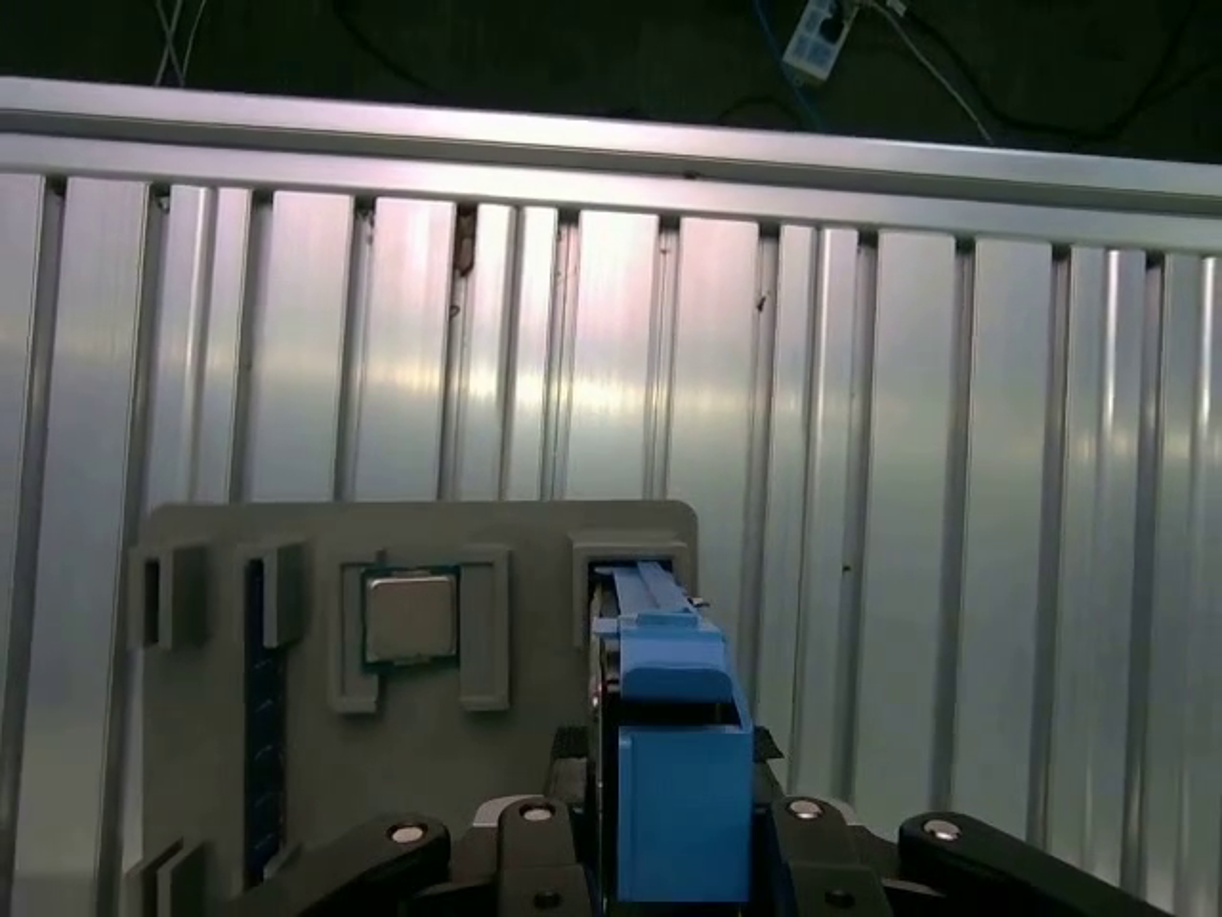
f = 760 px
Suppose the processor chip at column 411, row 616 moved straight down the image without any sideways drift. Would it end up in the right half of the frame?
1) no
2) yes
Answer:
1
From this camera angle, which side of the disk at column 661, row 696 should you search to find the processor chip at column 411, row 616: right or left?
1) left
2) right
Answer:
1
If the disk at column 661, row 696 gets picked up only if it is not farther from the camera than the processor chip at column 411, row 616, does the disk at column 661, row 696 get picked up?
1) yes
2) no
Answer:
1
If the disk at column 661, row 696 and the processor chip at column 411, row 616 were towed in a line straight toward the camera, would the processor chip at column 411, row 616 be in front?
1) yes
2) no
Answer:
2
